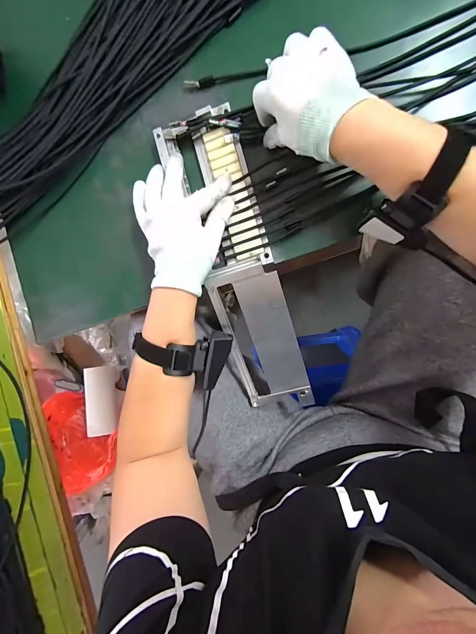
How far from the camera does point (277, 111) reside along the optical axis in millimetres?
272

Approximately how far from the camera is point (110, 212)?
1.277ft

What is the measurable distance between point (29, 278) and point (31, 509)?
1.067 ft

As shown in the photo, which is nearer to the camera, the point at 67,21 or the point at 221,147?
the point at 221,147

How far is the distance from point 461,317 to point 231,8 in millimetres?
450

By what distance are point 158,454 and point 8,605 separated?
13.06 inches

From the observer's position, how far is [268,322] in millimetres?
364

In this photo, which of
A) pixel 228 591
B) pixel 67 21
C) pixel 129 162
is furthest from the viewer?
pixel 67 21

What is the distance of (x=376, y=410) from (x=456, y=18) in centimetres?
47.4

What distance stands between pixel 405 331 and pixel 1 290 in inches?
21.92

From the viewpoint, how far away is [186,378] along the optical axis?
33.7cm

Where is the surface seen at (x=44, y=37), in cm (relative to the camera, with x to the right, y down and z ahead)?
(-30.4, -43.8, 44.9)

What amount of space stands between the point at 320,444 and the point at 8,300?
1.610ft

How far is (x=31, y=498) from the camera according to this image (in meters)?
0.398

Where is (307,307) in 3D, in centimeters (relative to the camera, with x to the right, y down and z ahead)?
(27.0, -3.7, 111.8)

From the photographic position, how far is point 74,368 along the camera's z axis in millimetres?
799

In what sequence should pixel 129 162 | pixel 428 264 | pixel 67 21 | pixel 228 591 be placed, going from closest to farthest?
1. pixel 228 591
2. pixel 428 264
3. pixel 129 162
4. pixel 67 21

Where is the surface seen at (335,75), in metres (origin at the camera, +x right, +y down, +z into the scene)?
(0.085, -0.212, 0.252)

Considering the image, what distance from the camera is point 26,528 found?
0.400 m

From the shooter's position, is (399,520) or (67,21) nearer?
(399,520)

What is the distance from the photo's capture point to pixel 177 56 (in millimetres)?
361

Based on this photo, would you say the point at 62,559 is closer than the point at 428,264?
No

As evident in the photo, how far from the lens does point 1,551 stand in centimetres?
38.8
